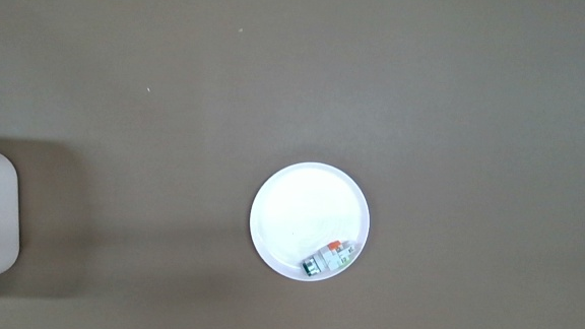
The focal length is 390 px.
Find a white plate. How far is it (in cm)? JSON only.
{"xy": [311, 205], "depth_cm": 61.9}
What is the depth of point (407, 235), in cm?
62.4
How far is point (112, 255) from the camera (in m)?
0.633
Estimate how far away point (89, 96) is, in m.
0.606
